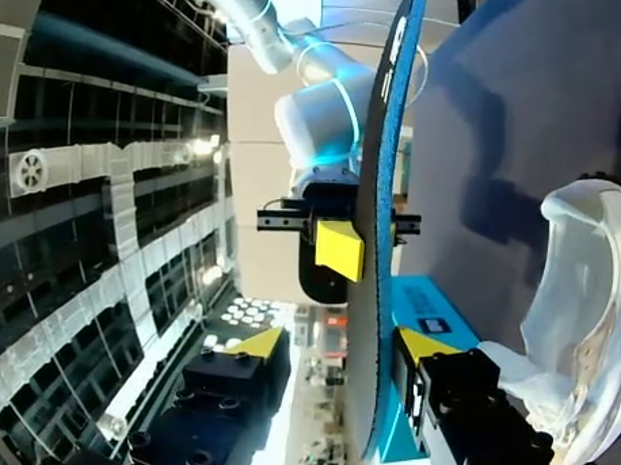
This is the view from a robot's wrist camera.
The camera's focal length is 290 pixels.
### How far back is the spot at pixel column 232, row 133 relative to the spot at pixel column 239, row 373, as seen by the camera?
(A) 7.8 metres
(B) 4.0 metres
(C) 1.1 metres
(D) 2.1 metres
D

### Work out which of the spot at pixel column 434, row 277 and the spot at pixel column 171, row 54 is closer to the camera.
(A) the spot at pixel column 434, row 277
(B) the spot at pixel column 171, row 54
A

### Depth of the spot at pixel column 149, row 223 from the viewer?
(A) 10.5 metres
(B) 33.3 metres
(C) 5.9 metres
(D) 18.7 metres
C

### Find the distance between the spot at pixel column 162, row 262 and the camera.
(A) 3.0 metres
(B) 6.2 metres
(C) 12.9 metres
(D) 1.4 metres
B

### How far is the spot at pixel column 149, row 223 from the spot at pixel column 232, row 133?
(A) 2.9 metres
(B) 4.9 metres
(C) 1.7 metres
B

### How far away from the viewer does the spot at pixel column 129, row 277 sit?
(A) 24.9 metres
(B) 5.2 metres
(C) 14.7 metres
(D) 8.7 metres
B

